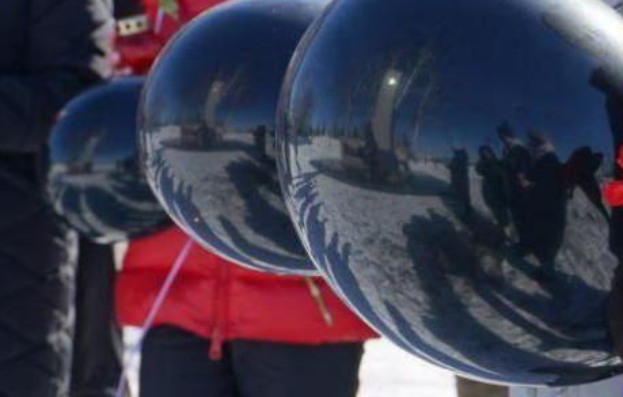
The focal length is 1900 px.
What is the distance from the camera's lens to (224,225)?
222 cm

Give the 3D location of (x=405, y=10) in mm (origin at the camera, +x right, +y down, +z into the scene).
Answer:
(81, -163, 1651)

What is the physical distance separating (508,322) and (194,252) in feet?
5.79

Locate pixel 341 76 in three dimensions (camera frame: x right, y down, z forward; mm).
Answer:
(26, -106, 1665)

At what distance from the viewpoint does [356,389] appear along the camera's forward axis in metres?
3.40

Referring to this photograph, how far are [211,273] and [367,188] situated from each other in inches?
67.1

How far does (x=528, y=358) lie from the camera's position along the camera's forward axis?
168 centimetres

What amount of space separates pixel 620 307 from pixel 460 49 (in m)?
0.26

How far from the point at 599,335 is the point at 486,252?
128mm

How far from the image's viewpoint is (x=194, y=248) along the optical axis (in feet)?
11.0

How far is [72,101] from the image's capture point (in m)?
3.21

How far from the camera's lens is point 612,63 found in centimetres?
164

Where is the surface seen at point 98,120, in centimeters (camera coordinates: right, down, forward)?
(-35, -13, 310)

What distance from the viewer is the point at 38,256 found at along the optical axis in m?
3.69

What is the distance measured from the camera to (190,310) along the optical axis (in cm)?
335

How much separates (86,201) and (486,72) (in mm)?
1564

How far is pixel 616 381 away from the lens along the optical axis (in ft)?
7.33

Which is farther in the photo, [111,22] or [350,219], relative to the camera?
[111,22]

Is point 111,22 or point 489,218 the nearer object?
point 489,218

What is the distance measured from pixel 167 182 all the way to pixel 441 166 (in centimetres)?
75
